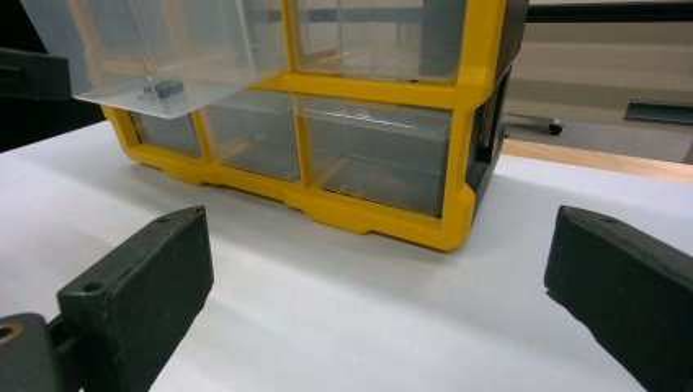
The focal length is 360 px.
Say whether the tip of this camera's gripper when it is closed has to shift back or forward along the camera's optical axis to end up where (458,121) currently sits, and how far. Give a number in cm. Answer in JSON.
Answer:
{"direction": "forward", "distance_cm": 9.2}

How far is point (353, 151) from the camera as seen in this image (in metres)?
0.268

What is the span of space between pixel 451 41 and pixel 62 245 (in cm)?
33.5

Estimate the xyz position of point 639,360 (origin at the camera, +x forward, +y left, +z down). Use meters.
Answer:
(0.066, -0.055, 0.031)

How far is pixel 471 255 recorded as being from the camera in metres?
0.255

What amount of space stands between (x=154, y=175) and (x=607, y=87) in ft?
4.506

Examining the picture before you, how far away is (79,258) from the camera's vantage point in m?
0.277

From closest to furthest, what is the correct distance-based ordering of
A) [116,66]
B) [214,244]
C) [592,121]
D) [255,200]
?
[116,66] < [214,244] < [255,200] < [592,121]

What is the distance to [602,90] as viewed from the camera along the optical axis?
1.182 metres

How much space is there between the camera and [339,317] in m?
0.215

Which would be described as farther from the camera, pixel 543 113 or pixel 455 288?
pixel 543 113

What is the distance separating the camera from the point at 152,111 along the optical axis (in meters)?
0.192

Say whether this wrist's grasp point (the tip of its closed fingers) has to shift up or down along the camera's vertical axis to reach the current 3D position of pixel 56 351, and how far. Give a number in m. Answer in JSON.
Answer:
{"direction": "down", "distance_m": 0.017}

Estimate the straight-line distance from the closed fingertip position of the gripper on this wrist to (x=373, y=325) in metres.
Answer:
0.120

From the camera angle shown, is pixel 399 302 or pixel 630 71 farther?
pixel 630 71

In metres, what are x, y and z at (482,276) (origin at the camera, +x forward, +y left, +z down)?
(0.237, -0.092, 0.054)

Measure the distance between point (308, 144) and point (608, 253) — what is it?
0.237 metres

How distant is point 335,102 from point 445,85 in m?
0.075

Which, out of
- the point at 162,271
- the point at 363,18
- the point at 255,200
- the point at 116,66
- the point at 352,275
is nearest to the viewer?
the point at 162,271

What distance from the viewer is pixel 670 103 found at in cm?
110.7

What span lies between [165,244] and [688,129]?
5.059ft

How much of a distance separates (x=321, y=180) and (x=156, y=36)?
0.513 ft

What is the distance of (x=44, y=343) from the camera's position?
5.2 cm

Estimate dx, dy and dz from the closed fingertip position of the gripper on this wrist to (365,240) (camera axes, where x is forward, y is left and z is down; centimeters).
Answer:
(16.4, -0.6, 2.9)

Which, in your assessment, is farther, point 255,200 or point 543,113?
point 543,113

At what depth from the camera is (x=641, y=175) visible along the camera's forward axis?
0.363 metres

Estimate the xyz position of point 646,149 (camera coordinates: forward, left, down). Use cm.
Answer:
(131.2, -112.0, -17.3)
